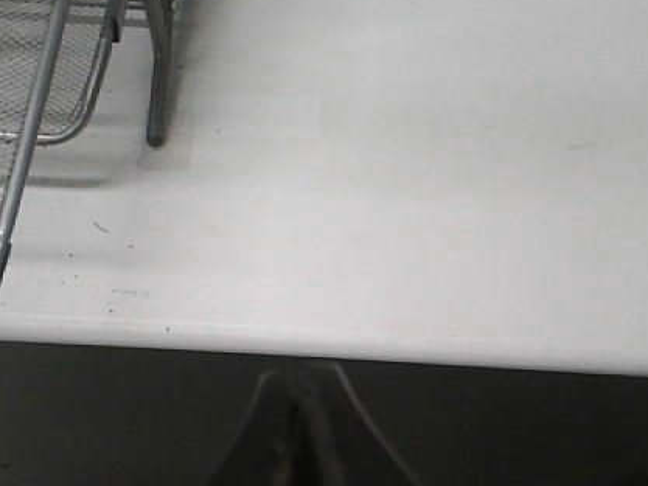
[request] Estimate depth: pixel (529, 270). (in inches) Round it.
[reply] About 16 in
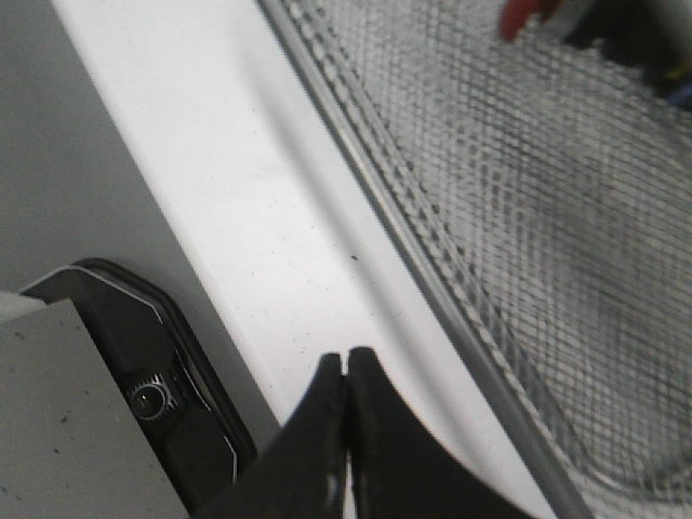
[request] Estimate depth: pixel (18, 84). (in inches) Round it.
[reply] About 39 in
